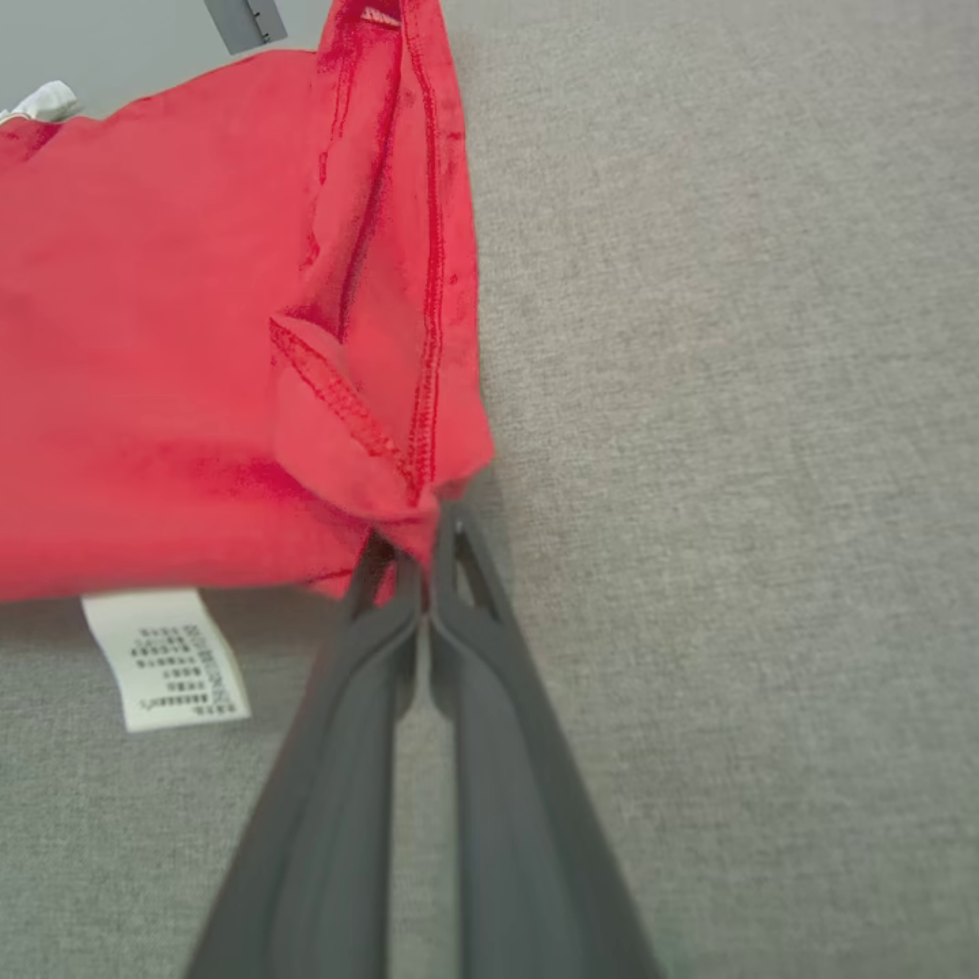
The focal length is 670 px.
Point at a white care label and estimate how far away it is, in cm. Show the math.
Position in the image: (167, 658)
Opposite edges: (143, 592), (192, 725)
Apparent size = sqrt((192 - 143)**2 + (725 - 592)**2) = 142 px
True size ~ 3.0 cm
Depth = focal length * true size / apparent size = 670 * 3.0 / 142 = 14.2 cm
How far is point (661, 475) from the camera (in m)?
0.163
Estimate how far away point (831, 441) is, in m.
0.157
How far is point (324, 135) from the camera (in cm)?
26.7
